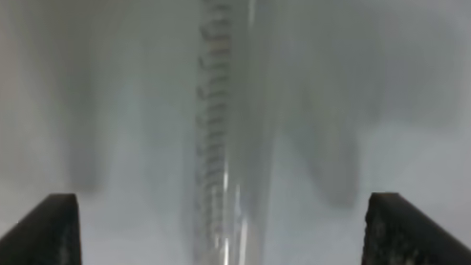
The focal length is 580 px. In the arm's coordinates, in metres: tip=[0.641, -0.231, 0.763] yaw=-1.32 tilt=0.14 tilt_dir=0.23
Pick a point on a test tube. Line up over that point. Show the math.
Test tube: at (225, 104)
Spot straight below the gripper: (211, 198)
Offset right in the image ≈ 0.003 m
Offset up in the image ≈ 0.023 m
Image right, in the arm's axes = (cos(yaw), sin(yaw)) = (cos(-1.32), sin(-1.32)) = (0.248, -0.969)
Image up, in the arm's axes = (-sin(yaw), cos(yaw)) = (0.969, 0.248)
Move = offset right × image right + offset up × image up = 0.003 × (0.248, -0.969) + 0.023 × (0.969, 0.248) = (0.023, 0.003) m
Target = tip + move = (0.641, -0.231) + (0.023, 0.003) = (0.664, -0.228) m
Distance to move = √(0.023² + 0.003²) = 0.023 m
Lined up already (within 0.02 m)? 0.023 ≥ 0.02, so no
